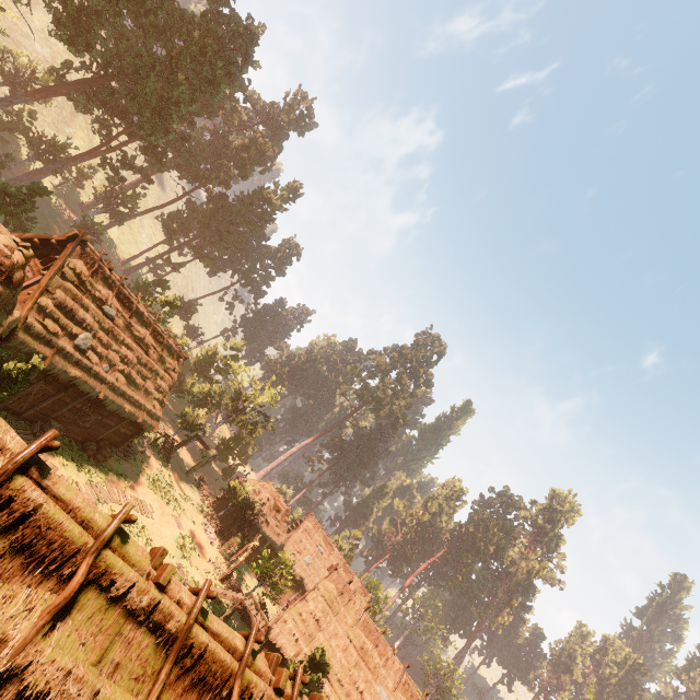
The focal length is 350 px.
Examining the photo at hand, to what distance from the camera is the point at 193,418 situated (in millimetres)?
37000

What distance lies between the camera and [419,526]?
246 ft

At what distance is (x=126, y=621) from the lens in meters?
5.60

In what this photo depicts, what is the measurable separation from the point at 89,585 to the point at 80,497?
1305 millimetres

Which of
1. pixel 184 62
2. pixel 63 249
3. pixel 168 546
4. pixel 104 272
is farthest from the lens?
pixel 184 62

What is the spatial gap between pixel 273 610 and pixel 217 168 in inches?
2240

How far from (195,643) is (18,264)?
13197 millimetres

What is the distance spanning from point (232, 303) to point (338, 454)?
1544 inches

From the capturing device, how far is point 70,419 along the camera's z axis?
66.7 feet

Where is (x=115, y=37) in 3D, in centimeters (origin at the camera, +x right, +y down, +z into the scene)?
(-2220, -2955, 3312)

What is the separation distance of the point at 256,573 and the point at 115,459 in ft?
44.1

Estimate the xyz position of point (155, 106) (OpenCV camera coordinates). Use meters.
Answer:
(-19.40, -24.31, 34.97)

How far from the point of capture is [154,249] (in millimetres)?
75562

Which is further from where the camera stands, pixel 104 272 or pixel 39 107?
pixel 39 107

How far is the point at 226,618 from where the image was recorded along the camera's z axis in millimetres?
23703

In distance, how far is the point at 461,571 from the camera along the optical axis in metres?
70.1

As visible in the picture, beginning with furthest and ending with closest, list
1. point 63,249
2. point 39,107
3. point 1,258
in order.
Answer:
point 39,107 → point 63,249 → point 1,258

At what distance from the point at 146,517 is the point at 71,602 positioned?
73.8ft

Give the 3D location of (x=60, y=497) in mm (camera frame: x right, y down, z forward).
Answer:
(-4339, 2207, 5250)

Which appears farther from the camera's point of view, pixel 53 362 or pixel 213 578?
pixel 213 578

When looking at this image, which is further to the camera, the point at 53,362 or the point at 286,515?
the point at 286,515

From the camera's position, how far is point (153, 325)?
79.5 ft

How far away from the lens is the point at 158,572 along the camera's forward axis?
6121 mm
